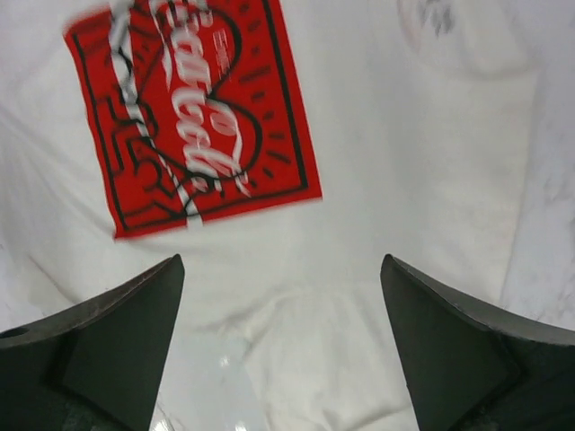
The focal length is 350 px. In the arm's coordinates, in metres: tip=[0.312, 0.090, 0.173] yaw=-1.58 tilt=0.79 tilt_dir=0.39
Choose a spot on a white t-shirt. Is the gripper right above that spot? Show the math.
White t-shirt: at (418, 93)
Spot straight below the gripper: (355, 211)
Error right in the image ≈ 0.048 m
Error up in the image ≈ 0.097 m
Image right, in the arm's axes = (cos(yaw), sin(yaw)) = (cos(-1.58), sin(-1.58)) = (-0.009, -1.000)
Image up, in the arm's axes = (-sin(yaw), cos(yaw)) = (1.000, -0.009)
Move = error right * image right + error up * image up = 0.048 * (-0.009, -1.000) + 0.097 * (1.000, -0.009) = (0.097, -0.049) m
Goal = tip + move = (0.312, 0.090) + (0.097, -0.049) = (0.409, 0.041) m
Distance to move = sqrt(0.097^2 + (-0.049)^2) = 0.109 m
Lined up (within 0.02 m)? 0.109 >= 0.02, so no
